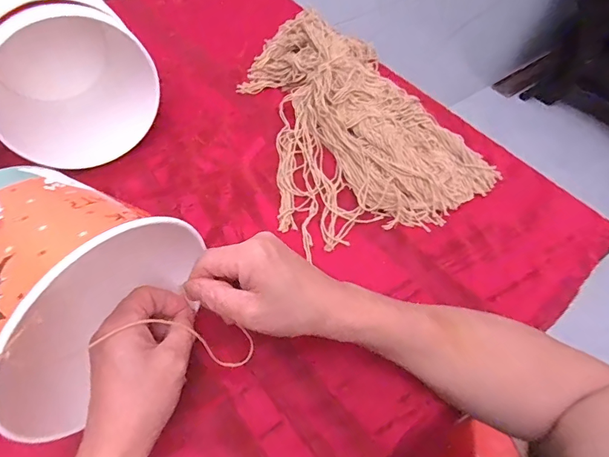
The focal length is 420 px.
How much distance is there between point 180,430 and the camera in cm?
32.3

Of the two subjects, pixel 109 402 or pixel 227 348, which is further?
pixel 227 348

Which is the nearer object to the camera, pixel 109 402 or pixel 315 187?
pixel 109 402

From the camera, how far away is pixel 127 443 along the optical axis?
0.266 m

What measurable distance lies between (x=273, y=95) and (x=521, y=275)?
0.379m

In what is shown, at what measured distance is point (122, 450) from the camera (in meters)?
0.263

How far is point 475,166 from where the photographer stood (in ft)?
1.670

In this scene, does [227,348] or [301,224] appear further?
[301,224]

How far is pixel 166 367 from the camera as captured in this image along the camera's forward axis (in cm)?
29.7

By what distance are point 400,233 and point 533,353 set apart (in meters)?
0.169

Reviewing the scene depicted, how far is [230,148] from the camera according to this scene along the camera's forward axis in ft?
1.696

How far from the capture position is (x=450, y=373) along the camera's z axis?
1.054 ft

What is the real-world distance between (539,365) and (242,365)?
0.231 meters

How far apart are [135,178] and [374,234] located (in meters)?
0.275

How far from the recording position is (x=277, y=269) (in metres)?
0.302

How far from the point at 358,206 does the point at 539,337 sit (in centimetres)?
20.6

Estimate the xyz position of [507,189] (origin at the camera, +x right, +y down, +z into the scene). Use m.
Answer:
(0.236, -0.046, 0.503)

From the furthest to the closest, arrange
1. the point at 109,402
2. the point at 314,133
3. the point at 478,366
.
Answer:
the point at 314,133
the point at 478,366
the point at 109,402

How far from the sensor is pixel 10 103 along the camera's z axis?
453 millimetres

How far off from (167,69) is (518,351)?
0.593 meters

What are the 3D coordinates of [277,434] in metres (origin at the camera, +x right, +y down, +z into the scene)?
(-0.021, 0.158, 0.334)

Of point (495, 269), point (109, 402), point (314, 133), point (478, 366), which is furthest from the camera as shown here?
point (314, 133)

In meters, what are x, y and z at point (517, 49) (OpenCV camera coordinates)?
(0.894, -0.754, 1.788)
